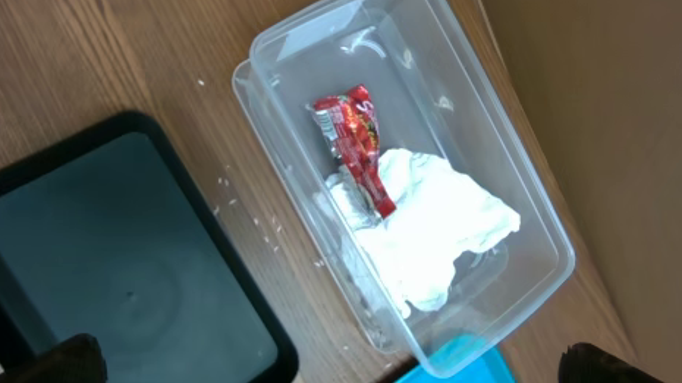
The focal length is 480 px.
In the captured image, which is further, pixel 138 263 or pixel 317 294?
pixel 317 294

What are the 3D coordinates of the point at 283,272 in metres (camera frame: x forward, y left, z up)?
(0.458, 0.055, -0.077)

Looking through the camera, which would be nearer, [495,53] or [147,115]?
[147,115]

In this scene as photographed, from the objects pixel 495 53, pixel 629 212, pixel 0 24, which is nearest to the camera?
pixel 0 24

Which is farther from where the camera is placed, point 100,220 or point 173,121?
point 173,121

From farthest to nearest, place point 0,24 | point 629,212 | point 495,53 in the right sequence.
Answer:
point 495,53 > point 629,212 > point 0,24

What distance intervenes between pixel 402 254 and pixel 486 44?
28.2cm

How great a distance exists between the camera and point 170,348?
41.4cm

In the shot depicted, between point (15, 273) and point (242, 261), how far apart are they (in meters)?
0.18

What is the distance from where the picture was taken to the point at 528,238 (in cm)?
48.1

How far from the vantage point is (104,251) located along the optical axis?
403 mm

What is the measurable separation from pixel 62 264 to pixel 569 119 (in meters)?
0.53

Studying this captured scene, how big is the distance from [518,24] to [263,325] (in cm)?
43.1

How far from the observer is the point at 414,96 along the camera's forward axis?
51.8 centimetres

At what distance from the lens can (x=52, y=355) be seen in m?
0.08

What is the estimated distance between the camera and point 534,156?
0.58 metres

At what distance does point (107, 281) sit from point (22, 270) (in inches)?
2.54

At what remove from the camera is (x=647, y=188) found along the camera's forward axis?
1.602 ft

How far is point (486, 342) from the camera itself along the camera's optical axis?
409 millimetres

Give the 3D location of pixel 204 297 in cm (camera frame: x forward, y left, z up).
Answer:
(42.7, 12.3, -9.5)

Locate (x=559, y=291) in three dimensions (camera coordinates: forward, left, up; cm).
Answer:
(57.3, -26.3, -12.0)

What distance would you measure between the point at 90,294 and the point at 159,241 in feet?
0.23

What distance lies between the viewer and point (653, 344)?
571 millimetres
